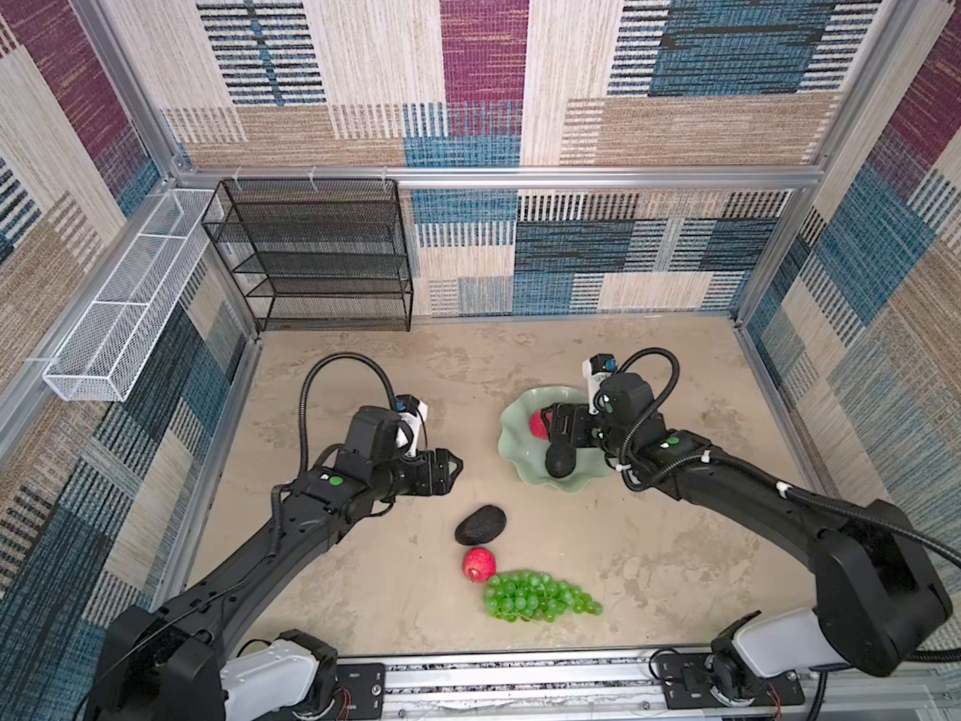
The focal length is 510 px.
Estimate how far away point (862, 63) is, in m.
0.832
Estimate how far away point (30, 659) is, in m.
0.645
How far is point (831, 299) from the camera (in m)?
0.965
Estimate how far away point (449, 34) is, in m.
0.787
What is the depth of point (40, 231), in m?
0.673
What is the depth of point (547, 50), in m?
0.812
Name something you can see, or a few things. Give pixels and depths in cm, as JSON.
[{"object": "white wire mesh basket", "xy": [104, 359], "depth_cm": 71.4}, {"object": "green grape bunch", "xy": [511, 595], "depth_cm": 80.2}, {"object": "black wire shelf rack", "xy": [304, 255], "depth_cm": 112.2}]
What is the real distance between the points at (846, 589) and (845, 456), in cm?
61.7
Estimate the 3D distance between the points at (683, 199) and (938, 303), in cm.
46.5
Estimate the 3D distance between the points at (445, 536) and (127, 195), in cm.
78.5
